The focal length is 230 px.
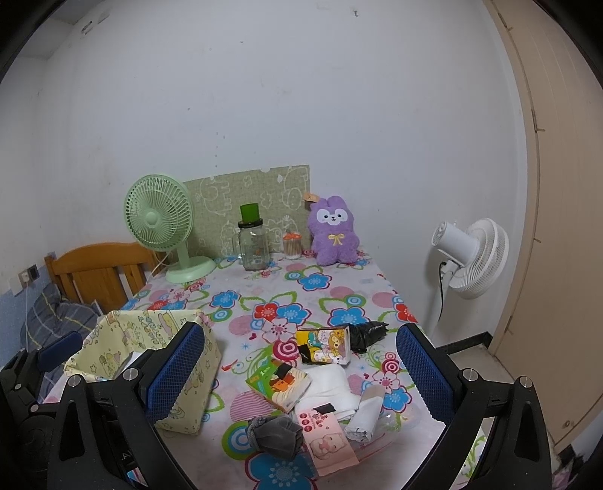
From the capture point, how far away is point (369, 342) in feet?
1.10

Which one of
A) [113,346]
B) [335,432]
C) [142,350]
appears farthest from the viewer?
[142,350]

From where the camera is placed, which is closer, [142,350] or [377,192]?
[142,350]

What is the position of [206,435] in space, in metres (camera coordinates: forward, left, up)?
(0.206, 0.114, -0.217)

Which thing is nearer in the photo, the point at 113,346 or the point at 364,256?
the point at 113,346

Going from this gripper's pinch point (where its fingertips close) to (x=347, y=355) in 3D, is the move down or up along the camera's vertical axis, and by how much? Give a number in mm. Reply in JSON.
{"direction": "down", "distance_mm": 94}

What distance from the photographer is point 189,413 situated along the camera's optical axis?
19.9 centimetres

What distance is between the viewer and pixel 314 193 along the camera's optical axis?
0.73 metres

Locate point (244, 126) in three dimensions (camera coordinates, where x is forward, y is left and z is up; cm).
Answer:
(63.9, 17.6, 42.0)

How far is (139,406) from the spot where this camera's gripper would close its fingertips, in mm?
96

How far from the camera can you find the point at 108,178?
0.66 metres

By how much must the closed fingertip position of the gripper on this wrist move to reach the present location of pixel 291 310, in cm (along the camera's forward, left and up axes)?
(33.6, 1.6, -6.8)

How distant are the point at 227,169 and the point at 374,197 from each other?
49.4cm

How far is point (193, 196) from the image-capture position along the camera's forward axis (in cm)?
71.8

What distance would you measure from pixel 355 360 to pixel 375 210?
564mm

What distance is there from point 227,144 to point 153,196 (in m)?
0.30

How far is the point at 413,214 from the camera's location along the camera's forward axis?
0.76 m

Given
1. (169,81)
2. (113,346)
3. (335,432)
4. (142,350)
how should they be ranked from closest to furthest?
(335,432), (113,346), (142,350), (169,81)

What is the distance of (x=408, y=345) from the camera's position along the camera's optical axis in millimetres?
96

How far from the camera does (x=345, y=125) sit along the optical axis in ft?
2.12

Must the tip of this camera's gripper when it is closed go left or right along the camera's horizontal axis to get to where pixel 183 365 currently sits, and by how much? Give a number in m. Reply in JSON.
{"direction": "left", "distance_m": 0.051}

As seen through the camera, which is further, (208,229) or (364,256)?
(208,229)

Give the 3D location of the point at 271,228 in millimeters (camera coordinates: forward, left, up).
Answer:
(769, 92, 100)

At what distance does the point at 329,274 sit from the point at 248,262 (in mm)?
233

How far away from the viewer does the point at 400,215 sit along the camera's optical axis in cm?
75.8

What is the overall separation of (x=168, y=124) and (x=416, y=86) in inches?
34.76

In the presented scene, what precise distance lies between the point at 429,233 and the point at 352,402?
752 mm
